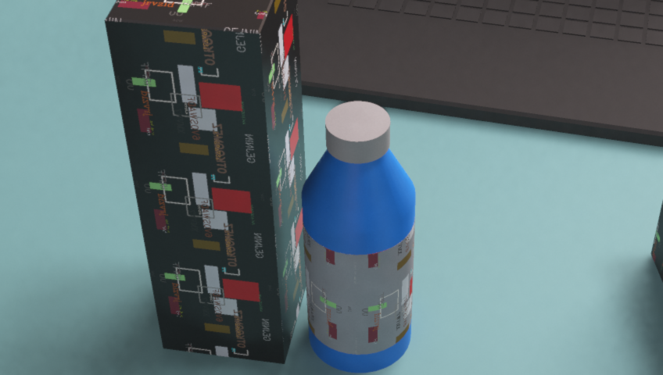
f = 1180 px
(1) Camera distance of the bottle at pixel [359, 244]?
Solution: 21.8 inches
(2) Find the distance between the surface at [654, 132] and the box at pixel [216, 166].
Solution: 13.0 inches
(3) what depth is the box at pixel [216, 166] at
Solution: 21.1 inches
(4) Is it more than 23 inches from the camera to the surface at [446, 0]? Return a boolean.
Solution: True
(5) Depth of the surface at [306, 241] from the viewer?
Solution: 22.8 inches
